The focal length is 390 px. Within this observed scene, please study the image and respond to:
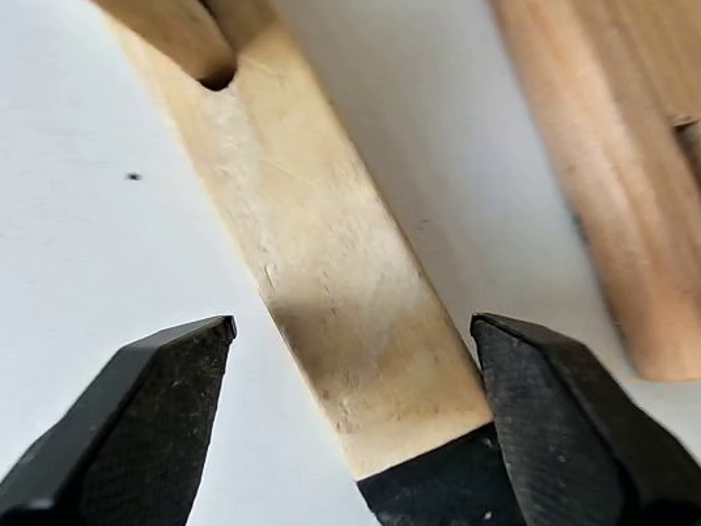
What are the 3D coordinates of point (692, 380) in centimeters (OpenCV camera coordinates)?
(9.2, 3.2, 10.6)

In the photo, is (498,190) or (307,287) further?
(498,190)

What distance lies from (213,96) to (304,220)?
0.124 feet

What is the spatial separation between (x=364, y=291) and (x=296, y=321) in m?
0.018

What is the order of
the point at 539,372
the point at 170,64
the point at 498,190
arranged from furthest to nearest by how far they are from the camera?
1. the point at 498,190
2. the point at 170,64
3. the point at 539,372

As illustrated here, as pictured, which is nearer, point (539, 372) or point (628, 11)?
point (539, 372)

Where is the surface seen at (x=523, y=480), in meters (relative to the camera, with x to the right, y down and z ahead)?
(0.035, 0.044, 0.078)

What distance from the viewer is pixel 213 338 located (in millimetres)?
88

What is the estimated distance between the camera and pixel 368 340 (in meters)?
0.091

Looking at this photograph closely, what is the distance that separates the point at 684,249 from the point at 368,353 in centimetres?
8.8

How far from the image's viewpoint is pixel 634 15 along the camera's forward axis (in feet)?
0.391

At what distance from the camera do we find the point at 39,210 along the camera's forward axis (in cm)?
10.8

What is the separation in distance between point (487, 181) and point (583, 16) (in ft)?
0.156

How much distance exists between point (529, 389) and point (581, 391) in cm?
1.5

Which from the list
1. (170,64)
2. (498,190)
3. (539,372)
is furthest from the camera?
(498,190)

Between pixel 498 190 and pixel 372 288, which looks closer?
pixel 372 288

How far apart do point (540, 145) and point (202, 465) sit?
13.7 centimetres

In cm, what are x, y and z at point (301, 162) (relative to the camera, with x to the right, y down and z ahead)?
(-1.2, -2.3, 9.5)

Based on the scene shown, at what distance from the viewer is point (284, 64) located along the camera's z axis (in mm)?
97

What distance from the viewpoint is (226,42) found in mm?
95

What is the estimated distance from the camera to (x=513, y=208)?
13.3 cm

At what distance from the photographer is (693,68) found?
0.395ft

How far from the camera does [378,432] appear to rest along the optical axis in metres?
0.090
